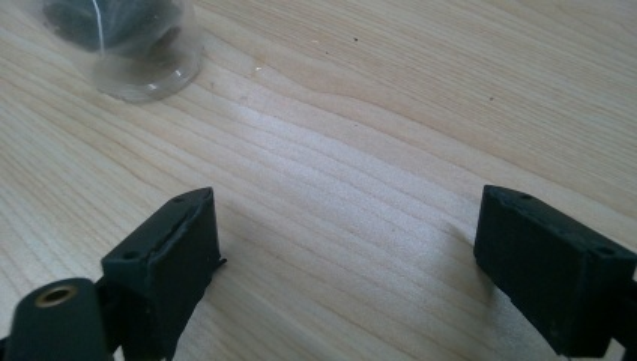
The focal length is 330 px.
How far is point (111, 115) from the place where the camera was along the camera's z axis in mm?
129

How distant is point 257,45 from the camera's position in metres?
0.147

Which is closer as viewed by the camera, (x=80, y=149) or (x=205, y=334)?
(x=205, y=334)

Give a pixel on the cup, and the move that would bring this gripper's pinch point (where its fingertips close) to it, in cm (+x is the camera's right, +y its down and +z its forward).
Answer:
(128,39), offset (-7.3, -5.7, -0.2)

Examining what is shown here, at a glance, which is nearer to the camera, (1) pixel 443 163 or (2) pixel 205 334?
(2) pixel 205 334

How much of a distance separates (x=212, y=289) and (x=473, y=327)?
0.077 m

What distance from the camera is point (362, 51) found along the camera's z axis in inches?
5.74

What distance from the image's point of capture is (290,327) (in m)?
0.092

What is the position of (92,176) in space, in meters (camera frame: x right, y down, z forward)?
(-0.080, -0.002, 0.116)

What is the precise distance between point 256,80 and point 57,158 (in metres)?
0.080

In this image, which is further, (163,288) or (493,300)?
(493,300)

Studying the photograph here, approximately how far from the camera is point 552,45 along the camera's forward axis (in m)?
0.148

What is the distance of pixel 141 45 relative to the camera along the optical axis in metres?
0.114

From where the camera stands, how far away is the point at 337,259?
10.2 centimetres

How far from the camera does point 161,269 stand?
61 mm

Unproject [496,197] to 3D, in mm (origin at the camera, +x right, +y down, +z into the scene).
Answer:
(44, 4, 80)

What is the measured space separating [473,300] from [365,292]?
0.105ft

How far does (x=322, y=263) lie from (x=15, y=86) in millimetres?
148
